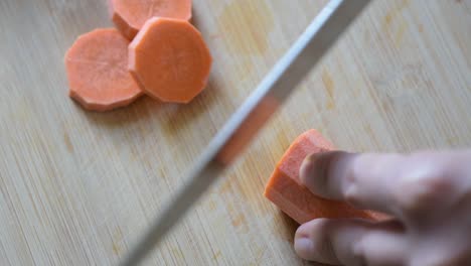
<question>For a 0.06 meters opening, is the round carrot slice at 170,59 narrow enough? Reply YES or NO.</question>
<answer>YES</answer>
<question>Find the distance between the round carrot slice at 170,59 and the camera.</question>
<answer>roughly 0.392 meters</answer>
